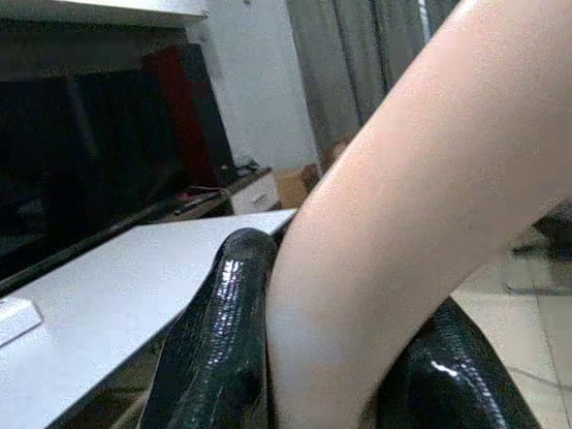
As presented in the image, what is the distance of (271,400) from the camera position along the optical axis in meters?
0.066

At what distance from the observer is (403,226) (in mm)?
55

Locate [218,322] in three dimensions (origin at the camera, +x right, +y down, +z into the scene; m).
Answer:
(-0.010, 0.016, 0.061)

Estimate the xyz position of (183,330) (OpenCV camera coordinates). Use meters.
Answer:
(-0.015, 0.017, 0.062)

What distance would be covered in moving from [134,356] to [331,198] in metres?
0.659

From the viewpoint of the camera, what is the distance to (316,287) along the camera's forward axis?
2.37 inches

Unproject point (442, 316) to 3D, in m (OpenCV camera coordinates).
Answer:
(0.024, 0.016, 0.065)

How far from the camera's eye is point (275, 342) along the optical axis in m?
0.064

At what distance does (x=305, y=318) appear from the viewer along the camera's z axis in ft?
0.201

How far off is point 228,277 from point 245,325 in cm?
1.1

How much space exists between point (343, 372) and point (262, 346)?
1.3 cm

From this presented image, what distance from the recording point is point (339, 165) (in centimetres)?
6.2

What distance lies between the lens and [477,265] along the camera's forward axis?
0.059 m

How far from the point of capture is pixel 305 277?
62 mm

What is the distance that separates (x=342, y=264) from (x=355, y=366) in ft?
0.052

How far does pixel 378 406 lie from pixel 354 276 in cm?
2.5

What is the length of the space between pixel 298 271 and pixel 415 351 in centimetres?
2.0

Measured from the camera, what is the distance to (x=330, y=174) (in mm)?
64
